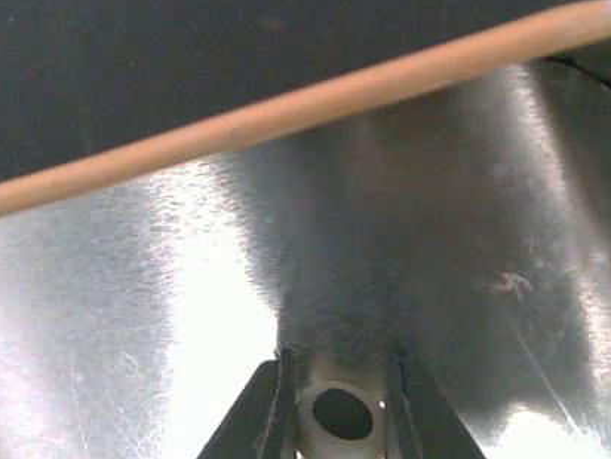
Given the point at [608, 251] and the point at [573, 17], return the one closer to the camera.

the point at [573, 17]

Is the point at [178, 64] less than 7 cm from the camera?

no

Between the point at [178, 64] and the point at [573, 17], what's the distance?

approx. 7.5 cm

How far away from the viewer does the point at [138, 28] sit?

approx. 9.8 cm

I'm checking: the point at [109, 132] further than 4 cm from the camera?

yes

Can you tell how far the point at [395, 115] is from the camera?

approx. 9.0 cm

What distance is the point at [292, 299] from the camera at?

approx. 10.0 cm

